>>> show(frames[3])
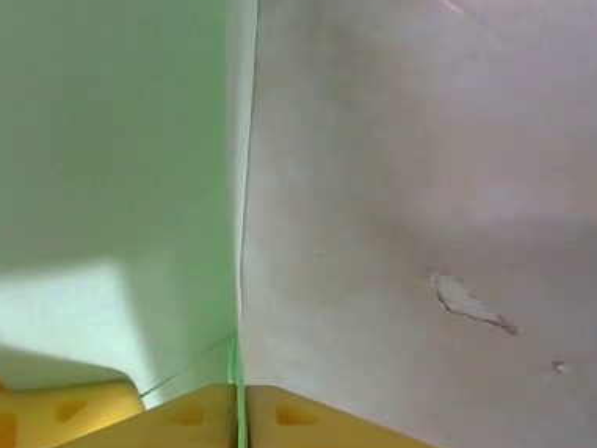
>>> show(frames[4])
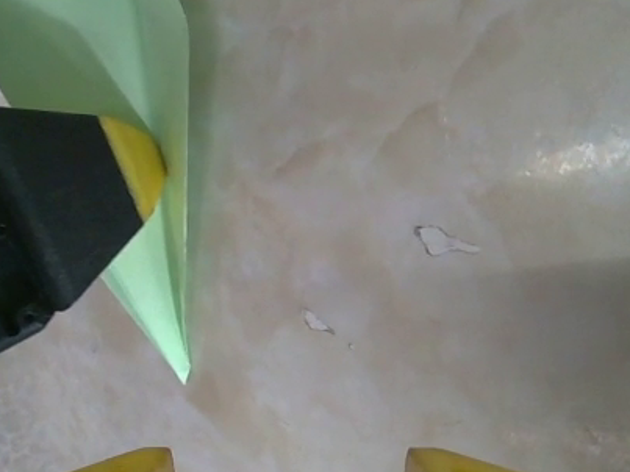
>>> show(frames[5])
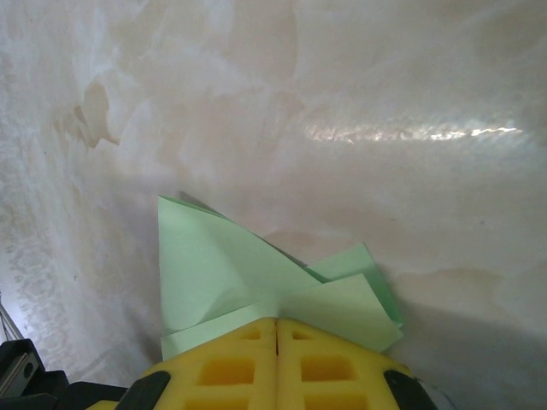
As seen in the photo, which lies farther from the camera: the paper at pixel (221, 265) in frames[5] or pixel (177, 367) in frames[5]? The paper at pixel (221, 265) in frames[5]
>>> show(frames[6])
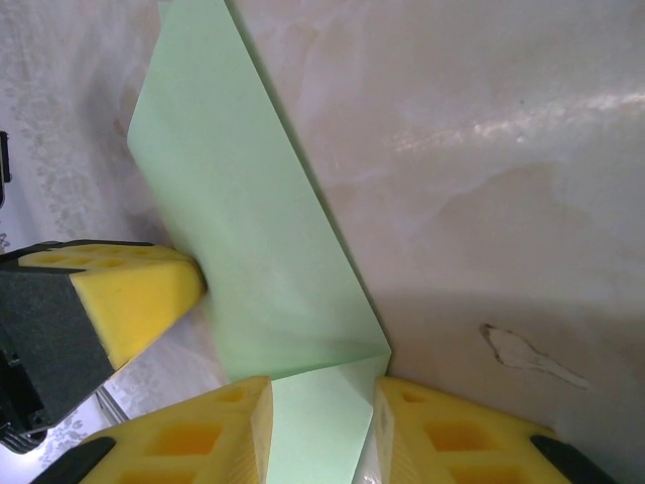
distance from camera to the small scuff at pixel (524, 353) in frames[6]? 6.4 cm
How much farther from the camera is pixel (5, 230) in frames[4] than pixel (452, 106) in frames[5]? 10.9 cm
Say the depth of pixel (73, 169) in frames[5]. 18.1 cm
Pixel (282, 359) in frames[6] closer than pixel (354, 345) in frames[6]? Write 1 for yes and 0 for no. 0
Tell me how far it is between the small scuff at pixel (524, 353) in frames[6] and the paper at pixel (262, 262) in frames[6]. 7.4 cm
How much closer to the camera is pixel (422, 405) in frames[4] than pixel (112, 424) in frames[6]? 45.2 cm
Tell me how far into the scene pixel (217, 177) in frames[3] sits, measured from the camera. 9.5 cm
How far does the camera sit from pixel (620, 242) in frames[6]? 5.0 cm
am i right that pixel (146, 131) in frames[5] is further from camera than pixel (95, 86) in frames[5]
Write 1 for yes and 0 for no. 0
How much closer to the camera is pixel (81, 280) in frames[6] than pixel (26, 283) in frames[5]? 23.1 cm
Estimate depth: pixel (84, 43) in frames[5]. 13.9 cm
